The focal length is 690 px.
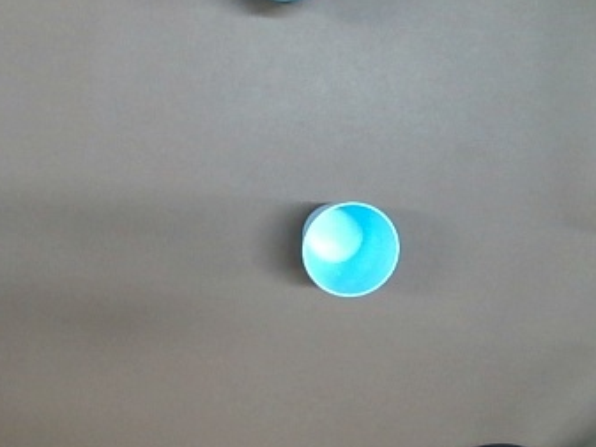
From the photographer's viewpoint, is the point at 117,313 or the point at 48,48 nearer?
the point at 48,48

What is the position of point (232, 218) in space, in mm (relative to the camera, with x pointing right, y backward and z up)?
(-60, -621, 5)

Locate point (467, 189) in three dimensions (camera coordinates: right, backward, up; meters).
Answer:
(0.150, -0.639, 0.030)

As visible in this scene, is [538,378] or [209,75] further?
[538,378]

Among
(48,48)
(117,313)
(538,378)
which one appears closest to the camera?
(48,48)

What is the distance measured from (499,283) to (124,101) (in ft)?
1.242

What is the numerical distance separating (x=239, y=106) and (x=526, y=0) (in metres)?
0.261

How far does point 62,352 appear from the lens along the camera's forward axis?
24.43 inches

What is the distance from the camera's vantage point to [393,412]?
2.173 ft

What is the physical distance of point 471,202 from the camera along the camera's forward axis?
641mm

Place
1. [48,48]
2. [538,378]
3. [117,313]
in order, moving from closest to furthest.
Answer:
1. [48,48]
2. [117,313]
3. [538,378]

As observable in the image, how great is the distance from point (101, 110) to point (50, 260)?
0.146m

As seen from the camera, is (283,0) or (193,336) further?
(193,336)

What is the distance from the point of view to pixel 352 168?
62.6 centimetres

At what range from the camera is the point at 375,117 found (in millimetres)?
621

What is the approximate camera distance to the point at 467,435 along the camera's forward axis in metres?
0.673

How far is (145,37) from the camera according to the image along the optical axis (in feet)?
1.934

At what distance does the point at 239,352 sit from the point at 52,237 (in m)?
0.204

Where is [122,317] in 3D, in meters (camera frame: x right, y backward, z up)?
(-0.163, -0.622, -0.087)

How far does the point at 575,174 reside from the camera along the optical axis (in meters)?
0.646

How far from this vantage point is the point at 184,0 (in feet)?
1.932

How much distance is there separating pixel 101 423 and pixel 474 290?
372 mm

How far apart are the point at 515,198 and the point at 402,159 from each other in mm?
108
